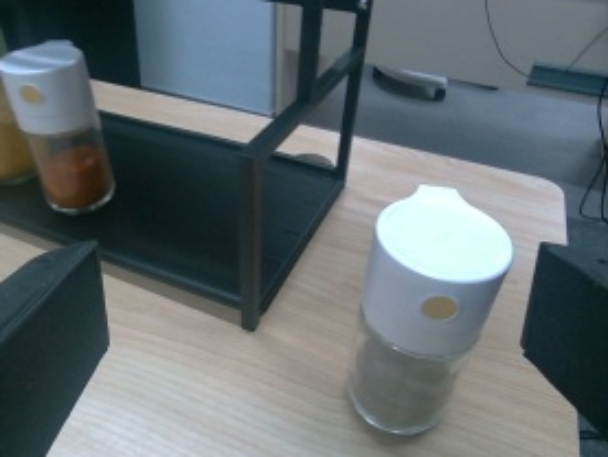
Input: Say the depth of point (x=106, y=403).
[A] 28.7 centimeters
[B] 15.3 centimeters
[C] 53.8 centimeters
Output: [A] 28.7 centimeters
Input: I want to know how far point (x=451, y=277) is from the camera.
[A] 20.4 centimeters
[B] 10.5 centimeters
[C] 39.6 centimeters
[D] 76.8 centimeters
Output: [A] 20.4 centimeters
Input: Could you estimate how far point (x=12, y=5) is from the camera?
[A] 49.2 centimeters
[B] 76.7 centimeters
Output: [A] 49.2 centimeters
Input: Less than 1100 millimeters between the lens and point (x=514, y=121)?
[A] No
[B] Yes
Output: [A] No
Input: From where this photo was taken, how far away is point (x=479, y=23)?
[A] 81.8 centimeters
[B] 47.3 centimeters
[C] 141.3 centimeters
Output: [C] 141.3 centimeters
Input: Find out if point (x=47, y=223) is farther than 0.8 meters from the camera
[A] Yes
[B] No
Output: [B] No
